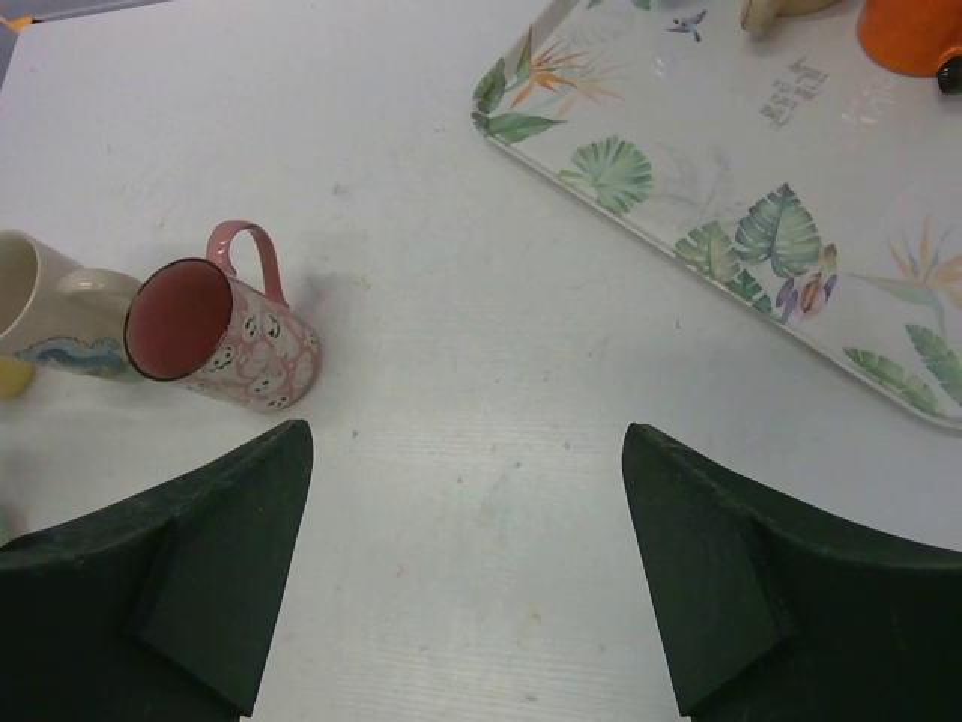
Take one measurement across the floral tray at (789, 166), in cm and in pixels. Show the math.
Actual size ~ 21.2 cm
Edges: (705, 278), (857, 43)
Size in the image = sqrt((857 - 705)**2 + (278 - 43)**2) = 280 px
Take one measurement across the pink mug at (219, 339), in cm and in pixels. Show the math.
Actual size ~ 11.8 cm
Edges: (181, 260), (251, 407)
Size in the image = sqrt((251 - 181)**2 + (407 - 260)**2) = 163 px
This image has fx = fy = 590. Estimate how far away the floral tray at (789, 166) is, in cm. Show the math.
Distance from the camera = focal length * actual size / size in the image = 590 * 21.2 / 280 = 44.7 cm
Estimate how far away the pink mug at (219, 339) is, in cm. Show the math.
Distance from the camera = focal length * actual size / size in the image = 590 * 11.8 / 163 = 42.7 cm
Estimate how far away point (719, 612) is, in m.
0.091
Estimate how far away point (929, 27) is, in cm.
38.4
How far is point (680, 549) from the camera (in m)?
0.107
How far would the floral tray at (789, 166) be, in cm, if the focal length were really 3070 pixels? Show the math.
Distance from the camera = focal length * actual size / size in the image = 3070 * 21.2 / 280 = 232.4 cm
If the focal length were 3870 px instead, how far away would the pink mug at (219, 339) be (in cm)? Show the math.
Distance from the camera = focal length * actual size / size in the image = 3870 * 11.8 / 163 = 280.2 cm
